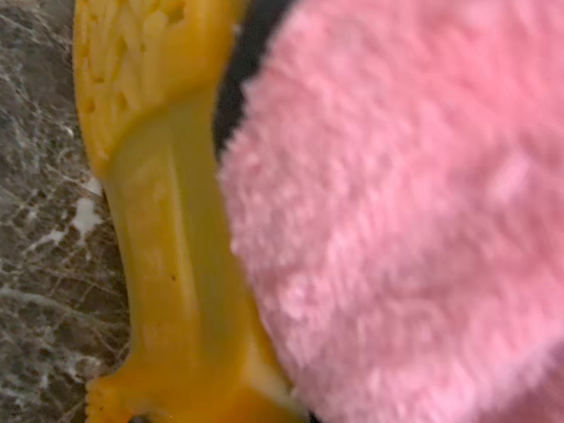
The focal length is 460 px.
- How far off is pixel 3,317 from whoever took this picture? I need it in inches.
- 4.6 inches
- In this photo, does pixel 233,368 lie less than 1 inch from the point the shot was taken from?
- no
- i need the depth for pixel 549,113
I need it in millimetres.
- 59 millimetres
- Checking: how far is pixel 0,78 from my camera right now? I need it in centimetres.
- 13.3 centimetres
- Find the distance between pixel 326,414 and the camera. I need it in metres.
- 0.079 metres
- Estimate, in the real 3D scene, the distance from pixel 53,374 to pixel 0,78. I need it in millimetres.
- 85 millimetres
